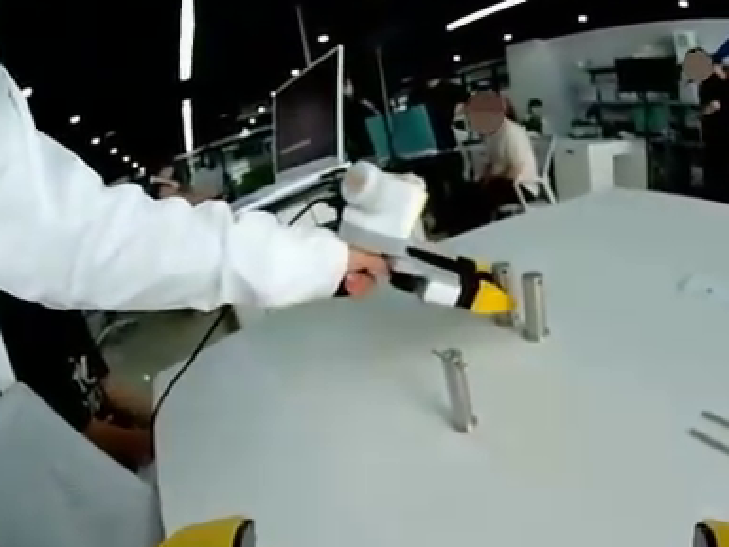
> For my depth test, please say which of pixel [557, 445] and pixel [568, 86] is the farther object. Reply in plain English.
Comparing pixel [568, 86] and pixel [557, 445], the more distant object is pixel [568, 86].
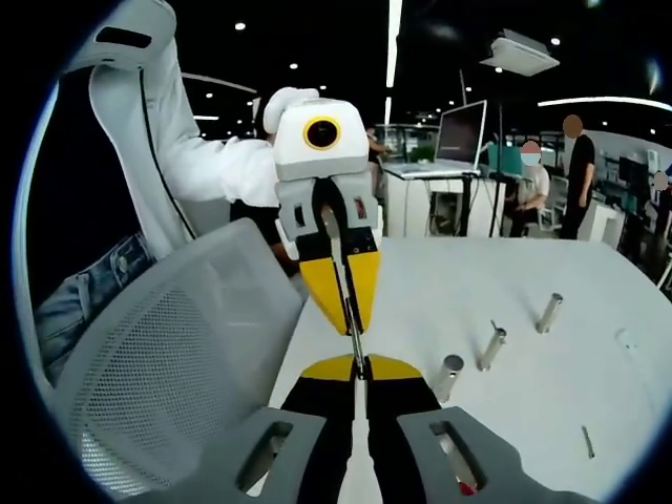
> For my depth test, please say which of pixel [464, 344] and pixel [343, 184] is the farther object. Reply in plain English.
Comparing pixel [343, 184] and pixel [464, 344], the more distant object is pixel [464, 344].
